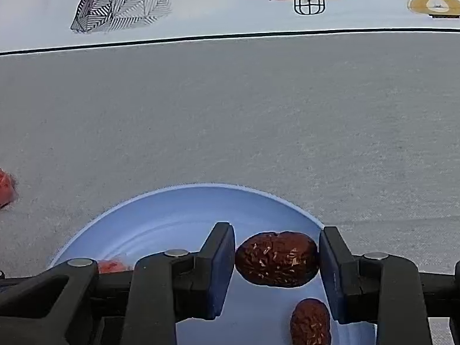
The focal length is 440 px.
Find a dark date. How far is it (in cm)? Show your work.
Location: (282, 259)
Opposite edges: (276, 233), (276, 286)
Size in pixels = 286 - 233 = 53 px
Actual size ~ 1.7 cm
Depth = focal length * actual size / size in pixels = 440 * 1.7 / 53 = 14.1 cm
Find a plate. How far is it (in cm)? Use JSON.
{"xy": [174, 217], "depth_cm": 27.8}
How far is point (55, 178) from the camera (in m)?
0.33
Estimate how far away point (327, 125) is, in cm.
34.3
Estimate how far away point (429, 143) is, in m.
0.32
